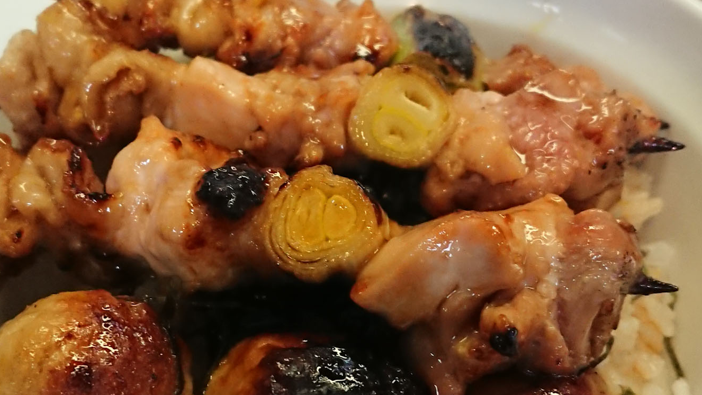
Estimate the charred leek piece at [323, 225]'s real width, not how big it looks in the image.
Approximately 18 millimetres.
